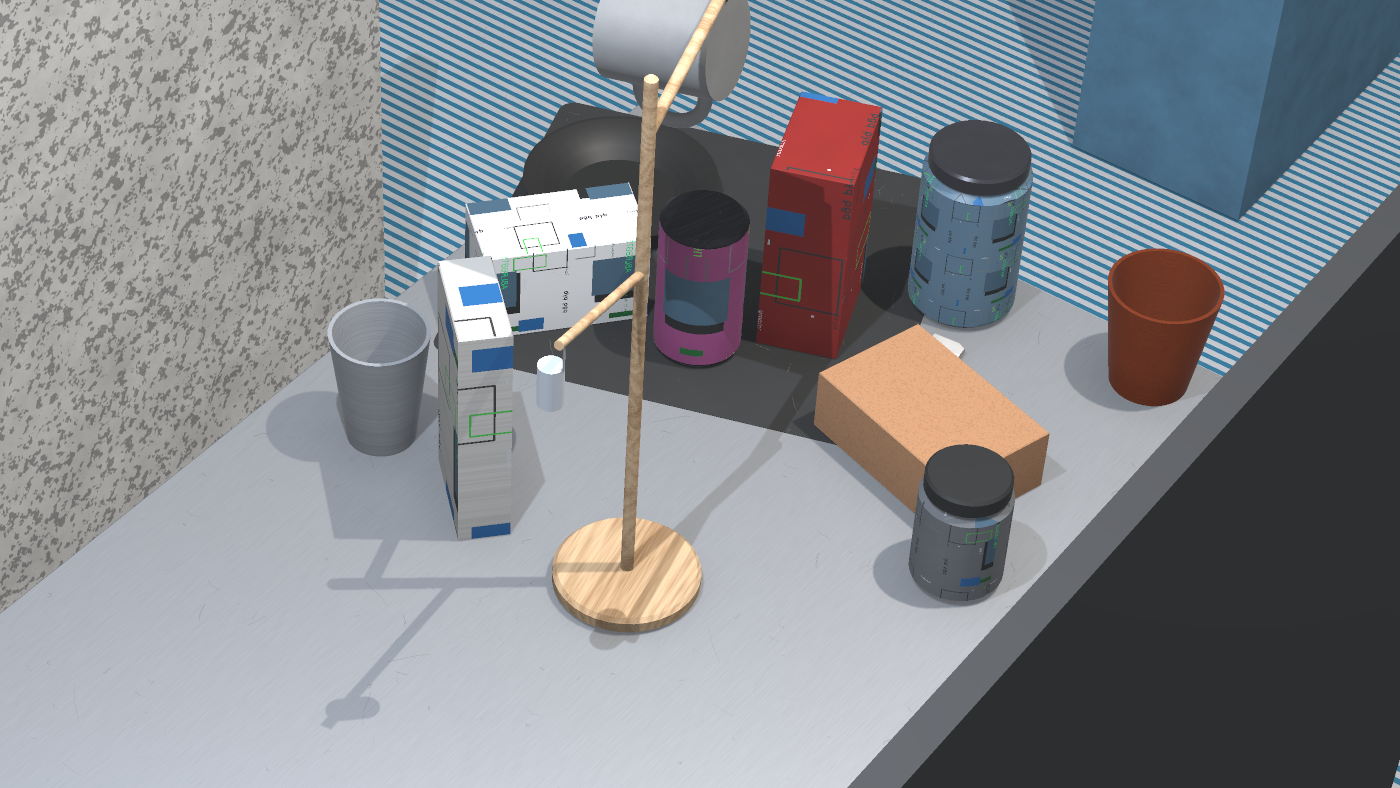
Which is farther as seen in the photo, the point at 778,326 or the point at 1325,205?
the point at 1325,205

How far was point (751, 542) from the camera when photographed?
226.9cm

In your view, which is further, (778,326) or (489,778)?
(778,326)

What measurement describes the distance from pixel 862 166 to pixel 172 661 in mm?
607

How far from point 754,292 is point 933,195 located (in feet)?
0.568

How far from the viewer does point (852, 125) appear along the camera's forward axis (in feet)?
7.725

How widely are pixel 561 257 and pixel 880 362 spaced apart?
0.249 meters

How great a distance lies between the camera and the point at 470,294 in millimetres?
2165

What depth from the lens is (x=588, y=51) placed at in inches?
152.04

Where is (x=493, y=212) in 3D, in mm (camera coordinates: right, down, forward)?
(-154, -135, 2402)

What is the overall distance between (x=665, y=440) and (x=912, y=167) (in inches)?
56.76

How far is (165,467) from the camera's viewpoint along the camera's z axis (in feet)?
9.287

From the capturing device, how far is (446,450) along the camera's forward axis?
2.262 m

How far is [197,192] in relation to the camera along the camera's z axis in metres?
2.688

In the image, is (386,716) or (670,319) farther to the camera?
(670,319)

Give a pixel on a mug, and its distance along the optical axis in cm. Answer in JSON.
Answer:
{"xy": [662, 43], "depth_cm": 203.6}

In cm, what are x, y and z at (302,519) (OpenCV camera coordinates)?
(-27.9, 8.8, 226.4)

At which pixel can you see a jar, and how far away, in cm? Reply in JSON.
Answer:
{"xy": [970, 223], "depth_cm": 237.5}

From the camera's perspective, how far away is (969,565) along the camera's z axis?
2.205m
